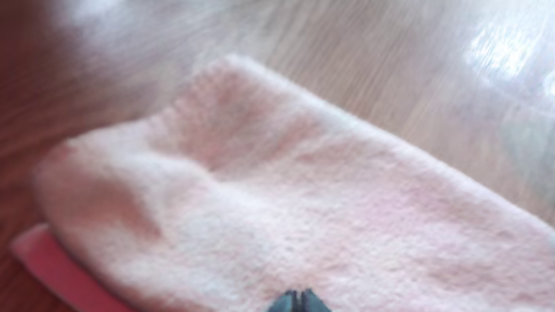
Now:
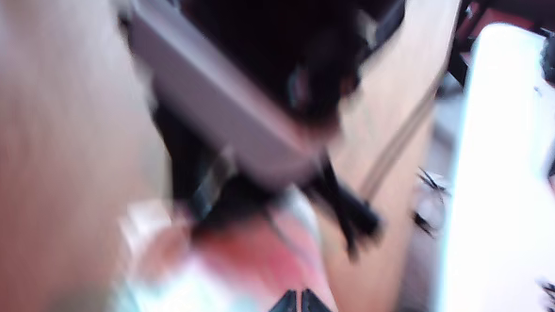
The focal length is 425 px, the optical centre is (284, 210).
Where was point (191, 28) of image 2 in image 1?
out of view
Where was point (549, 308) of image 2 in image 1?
out of view
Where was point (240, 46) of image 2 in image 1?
out of view
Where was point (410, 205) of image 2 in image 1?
out of view
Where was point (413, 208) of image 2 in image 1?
out of view
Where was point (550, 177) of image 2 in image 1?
out of view
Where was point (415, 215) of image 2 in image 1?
out of view
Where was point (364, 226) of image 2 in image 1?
moved
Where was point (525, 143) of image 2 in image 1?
out of view
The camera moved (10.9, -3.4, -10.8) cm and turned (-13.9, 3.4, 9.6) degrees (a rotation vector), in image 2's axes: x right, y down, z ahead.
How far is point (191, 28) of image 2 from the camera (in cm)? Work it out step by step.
Same point in image 1: out of view, so can't triangulate
Estimated depth: about 11.3 cm
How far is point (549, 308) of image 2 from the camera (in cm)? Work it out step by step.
Same point in image 1: out of view, so can't triangulate
Estimated depth: about 28.5 cm
